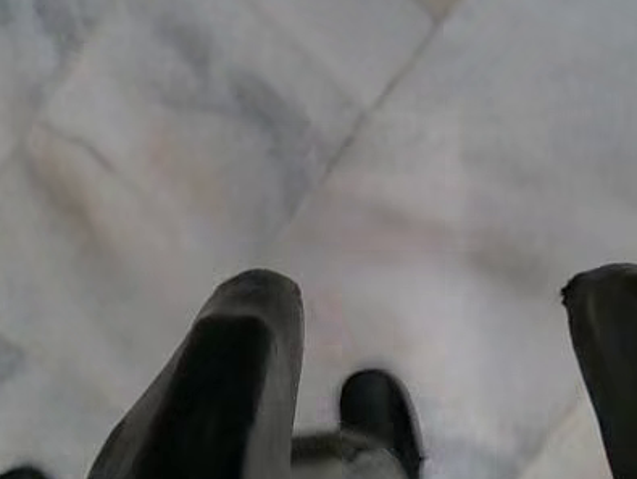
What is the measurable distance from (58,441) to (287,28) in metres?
0.48

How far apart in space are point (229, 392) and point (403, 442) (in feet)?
1.56

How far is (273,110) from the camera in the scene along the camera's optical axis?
0.67m

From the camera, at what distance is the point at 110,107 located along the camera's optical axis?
68.0cm

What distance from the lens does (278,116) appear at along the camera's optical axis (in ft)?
2.20

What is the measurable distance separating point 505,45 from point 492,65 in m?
0.02

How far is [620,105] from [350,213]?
0.30 meters

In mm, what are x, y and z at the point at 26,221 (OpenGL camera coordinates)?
(-301, 19, -680)

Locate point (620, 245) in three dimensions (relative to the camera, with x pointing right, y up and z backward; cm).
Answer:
(30.6, -0.6, -64.4)

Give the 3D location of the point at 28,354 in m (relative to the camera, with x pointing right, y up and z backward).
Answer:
(-0.297, -0.117, -0.672)

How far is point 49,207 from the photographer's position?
0.68 meters

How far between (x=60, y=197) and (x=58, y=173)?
0.03 meters

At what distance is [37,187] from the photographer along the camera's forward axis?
2.235 feet

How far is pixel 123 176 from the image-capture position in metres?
0.68

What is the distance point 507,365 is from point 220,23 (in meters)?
0.46

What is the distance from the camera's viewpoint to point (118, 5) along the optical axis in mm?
686

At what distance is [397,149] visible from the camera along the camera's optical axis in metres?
0.66

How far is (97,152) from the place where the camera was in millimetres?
679
